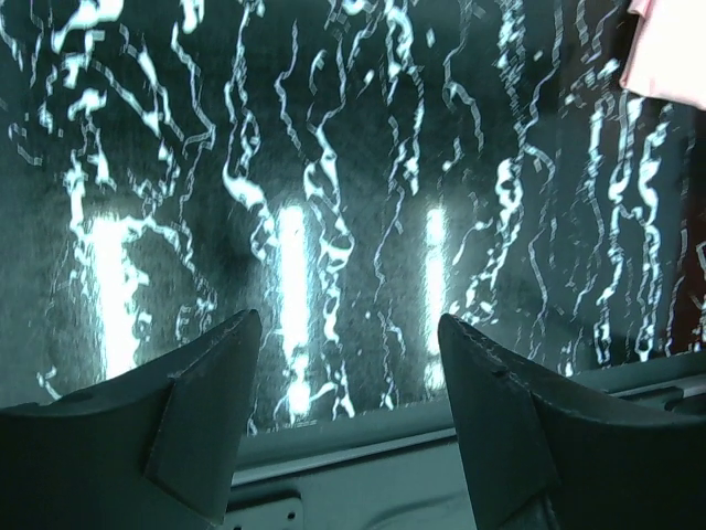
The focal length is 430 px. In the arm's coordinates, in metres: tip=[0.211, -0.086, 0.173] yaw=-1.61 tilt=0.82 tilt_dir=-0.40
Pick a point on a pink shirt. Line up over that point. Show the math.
Pink shirt: at (665, 69)
Spot straight below the gripper: (269, 270)
Error right in the picture ≈ 0.342 m
Error up in the picture ≈ 0.172 m
Picture right, in the arm's axes = (cos(yaw), sin(yaw)) = (cos(-1.61), sin(-1.61)) = (-0.039, -0.999)
Picture up, in the arm's axes = (-sin(yaw), cos(yaw)) = (0.999, -0.039)
Move = error right × picture right + error up × picture up = 0.342 × (-0.039, -0.999) + 0.172 × (0.999, -0.039) = (0.158, -0.348) m
New position = tip + move = (0.211, -0.086) + (0.158, -0.348) = (0.369, -0.434) m
Distance to move = √(0.158² + (-0.348)²) = 0.382 m
Lined up before moving (within 0.02 m)? 0.382 ≥ 0.02, so no
